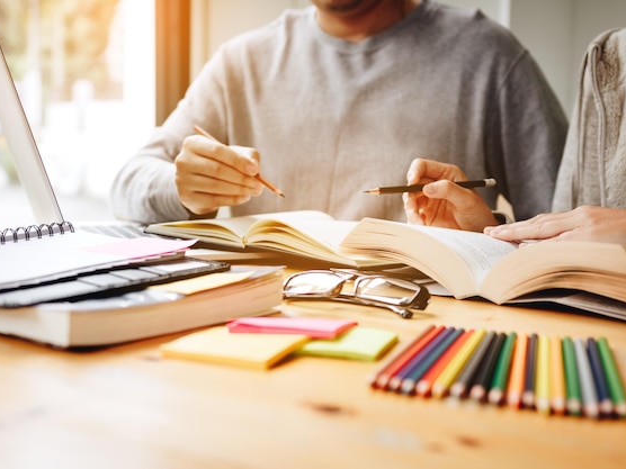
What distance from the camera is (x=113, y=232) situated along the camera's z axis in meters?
1.04

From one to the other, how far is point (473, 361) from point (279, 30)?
1.44m

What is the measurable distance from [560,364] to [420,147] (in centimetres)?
117

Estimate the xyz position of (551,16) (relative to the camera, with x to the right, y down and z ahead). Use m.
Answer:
(0.71, -0.65, 1.96)

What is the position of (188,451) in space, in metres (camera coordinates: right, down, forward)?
(-0.07, 0.12, 0.36)

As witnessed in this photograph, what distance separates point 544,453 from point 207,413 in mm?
196

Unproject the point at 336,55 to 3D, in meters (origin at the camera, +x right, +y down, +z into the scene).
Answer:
(0.06, -0.44, 1.64)

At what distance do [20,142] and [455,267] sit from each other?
59 centimetres

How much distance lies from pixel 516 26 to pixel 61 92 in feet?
4.58

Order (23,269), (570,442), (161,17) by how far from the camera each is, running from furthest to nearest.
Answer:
(161,17)
(23,269)
(570,442)

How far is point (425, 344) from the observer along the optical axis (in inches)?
19.6

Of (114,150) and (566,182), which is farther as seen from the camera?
(114,150)

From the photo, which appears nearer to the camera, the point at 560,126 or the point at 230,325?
the point at 230,325

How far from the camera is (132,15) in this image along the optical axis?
225 cm

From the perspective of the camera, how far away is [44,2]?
1942mm

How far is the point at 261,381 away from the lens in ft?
1.52

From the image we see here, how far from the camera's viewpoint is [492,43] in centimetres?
159

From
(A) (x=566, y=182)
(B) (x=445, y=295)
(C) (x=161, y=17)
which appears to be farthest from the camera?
(C) (x=161, y=17)

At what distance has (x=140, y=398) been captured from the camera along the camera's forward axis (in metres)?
0.43

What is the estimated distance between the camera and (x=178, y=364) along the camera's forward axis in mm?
497

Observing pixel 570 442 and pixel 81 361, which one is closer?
pixel 570 442

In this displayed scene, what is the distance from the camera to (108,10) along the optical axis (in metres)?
2.19

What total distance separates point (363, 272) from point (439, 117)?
2.83 feet
